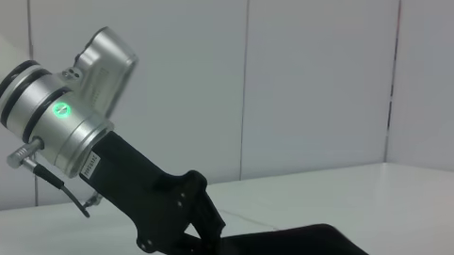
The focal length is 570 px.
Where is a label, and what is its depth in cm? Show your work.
Position in the image: (90, 166)
Endpoints: (84, 177), (96, 154)
Apparent span = sqrt((96 - 84)**2 + (177 - 154)**2) = 26 px
Actual span ~ 2.2 cm
Distance = focal length * actual span / apparent span = 570 * 2.2 / 26 = 48.2 cm
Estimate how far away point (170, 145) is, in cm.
93.5
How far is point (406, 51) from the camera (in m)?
1.152
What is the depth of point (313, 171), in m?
1.125
